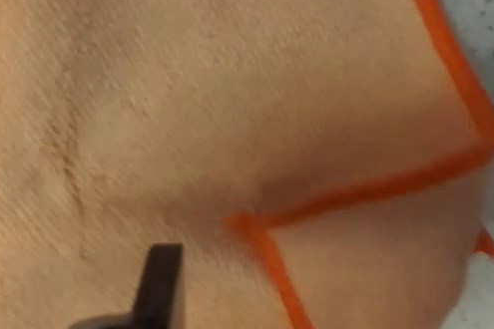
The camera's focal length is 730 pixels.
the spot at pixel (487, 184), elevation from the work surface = 0.0 cm
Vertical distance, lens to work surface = 19.1 cm
